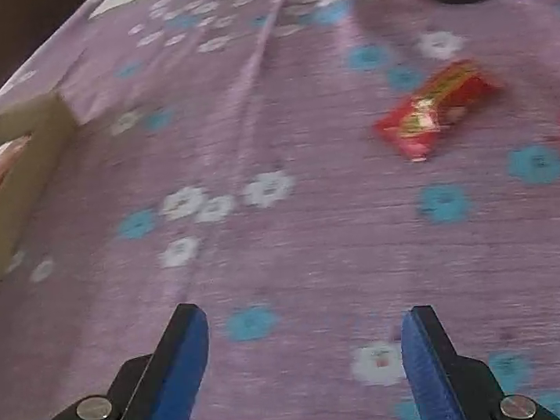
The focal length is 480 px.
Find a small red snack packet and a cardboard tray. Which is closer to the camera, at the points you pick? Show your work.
Small red snack packet: pixel (438, 106), depth: about 21.9 cm
Cardboard tray: pixel (46, 120), depth: about 33.0 cm
Compare the depths: 21.9 < 33.0
Closer to the camera: small red snack packet
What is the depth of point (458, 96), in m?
0.221
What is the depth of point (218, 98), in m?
0.310
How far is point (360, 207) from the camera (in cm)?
21.4
